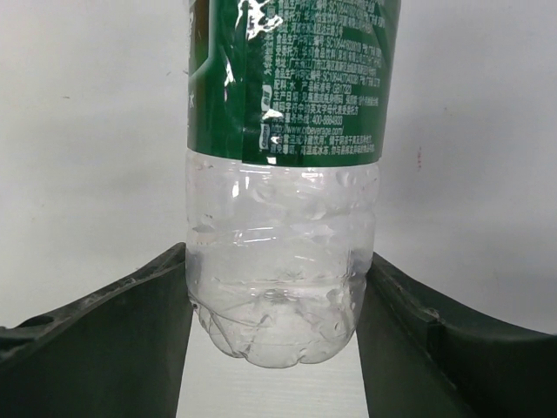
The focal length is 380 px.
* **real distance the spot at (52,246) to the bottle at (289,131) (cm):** 34.0
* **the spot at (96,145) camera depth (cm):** 32.8
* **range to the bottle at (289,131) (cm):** 8.5
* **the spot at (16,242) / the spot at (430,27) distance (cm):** 40.0
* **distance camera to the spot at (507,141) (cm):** 23.3
